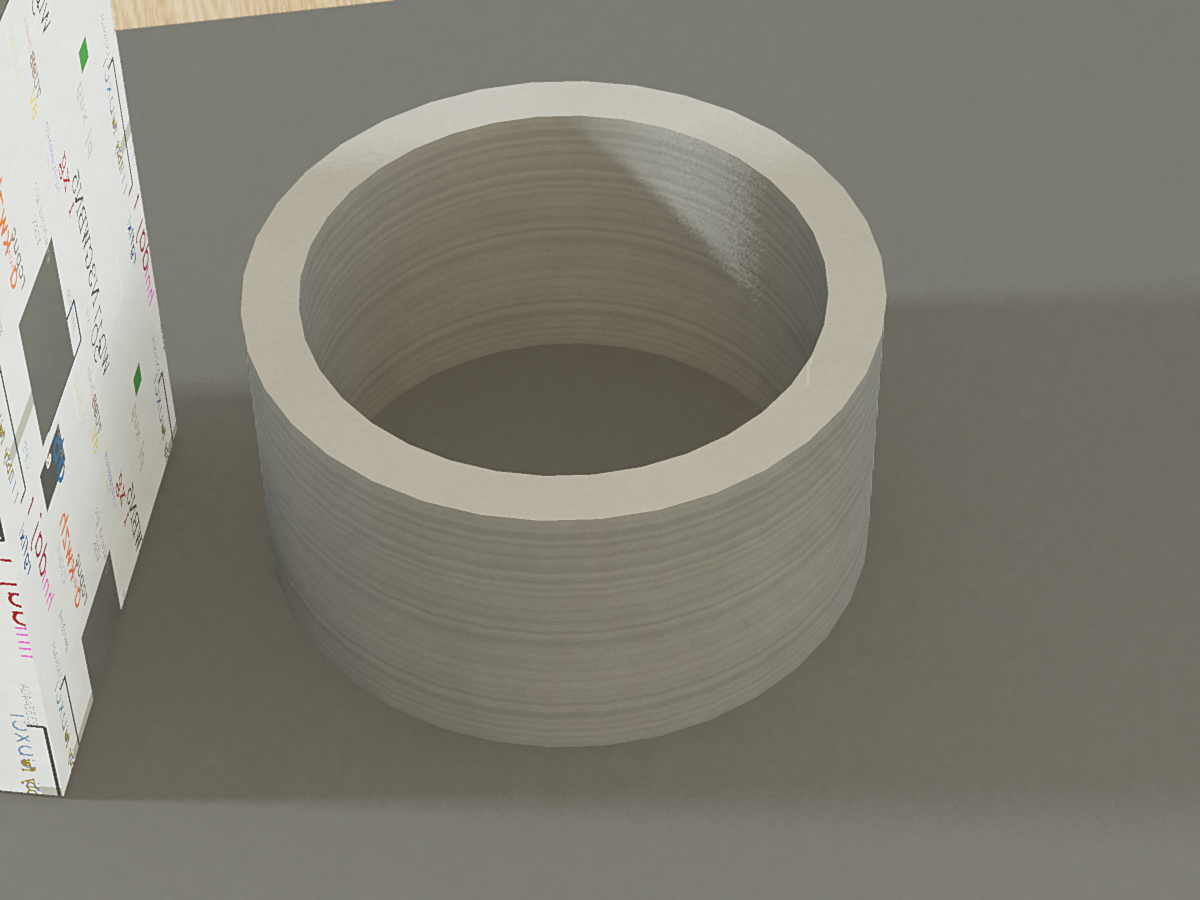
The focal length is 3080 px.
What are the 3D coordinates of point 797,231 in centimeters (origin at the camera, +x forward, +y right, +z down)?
(45.7, 2.9, -3.2)

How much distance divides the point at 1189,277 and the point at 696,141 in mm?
98

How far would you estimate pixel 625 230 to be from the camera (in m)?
0.48

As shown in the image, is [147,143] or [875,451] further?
[147,143]

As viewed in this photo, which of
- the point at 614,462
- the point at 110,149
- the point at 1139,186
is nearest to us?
the point at 110,149

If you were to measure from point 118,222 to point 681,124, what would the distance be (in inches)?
3.41

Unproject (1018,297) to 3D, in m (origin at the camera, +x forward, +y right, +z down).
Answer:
(0.510, 0.069, -0.025)

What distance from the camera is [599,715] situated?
440 mm

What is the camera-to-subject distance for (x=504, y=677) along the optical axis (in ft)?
1.43

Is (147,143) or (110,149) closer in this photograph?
(110,149)

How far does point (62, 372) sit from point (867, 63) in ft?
0.62

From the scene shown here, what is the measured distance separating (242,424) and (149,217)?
54 millimetres

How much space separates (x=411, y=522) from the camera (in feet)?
1.37

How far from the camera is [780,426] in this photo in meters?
0.42

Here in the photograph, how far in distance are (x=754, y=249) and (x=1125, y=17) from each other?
0.13m

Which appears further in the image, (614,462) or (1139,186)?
(1139,186)

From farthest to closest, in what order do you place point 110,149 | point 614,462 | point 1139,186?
point 1139,186
point 614,462
point 110,149

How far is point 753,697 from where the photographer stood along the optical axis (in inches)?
17.75

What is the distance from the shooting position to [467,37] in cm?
56.0

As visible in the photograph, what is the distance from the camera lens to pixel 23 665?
0.42 metres

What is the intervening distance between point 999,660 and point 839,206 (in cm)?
7.1

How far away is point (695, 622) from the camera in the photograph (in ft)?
1.42

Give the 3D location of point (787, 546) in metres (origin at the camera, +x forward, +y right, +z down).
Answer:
(0.433, 0.026, 0.014)
